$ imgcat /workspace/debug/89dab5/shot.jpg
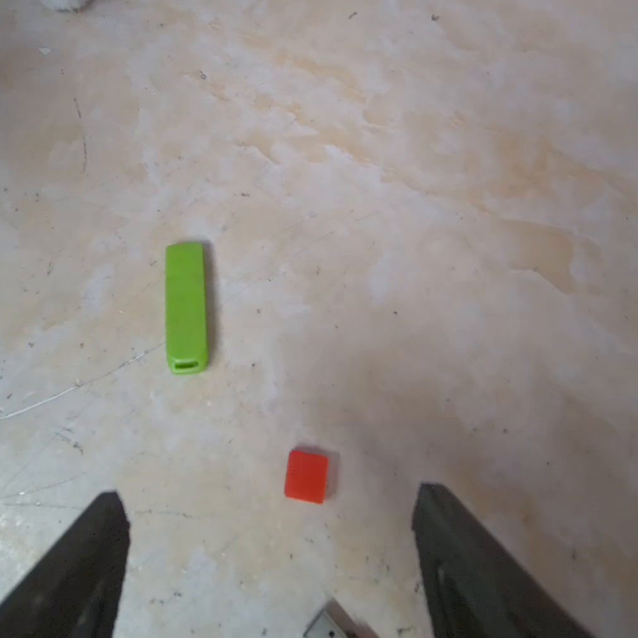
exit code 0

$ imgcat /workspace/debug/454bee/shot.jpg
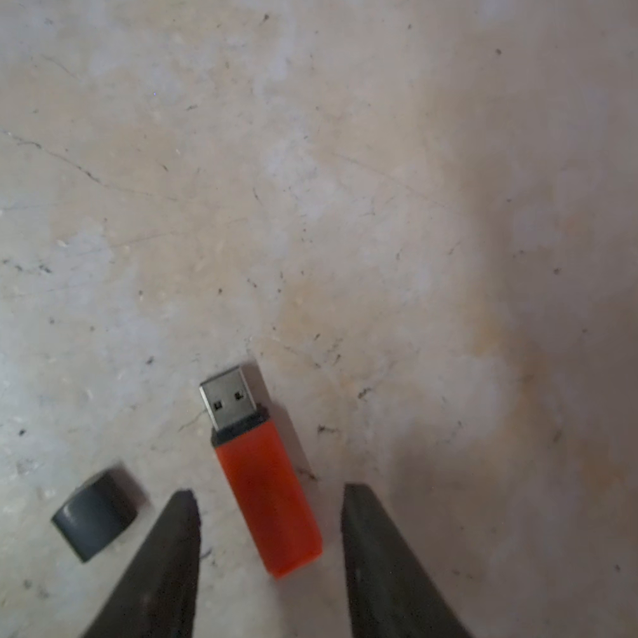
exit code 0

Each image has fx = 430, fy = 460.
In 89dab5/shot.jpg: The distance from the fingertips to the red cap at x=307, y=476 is 8.6 cm.
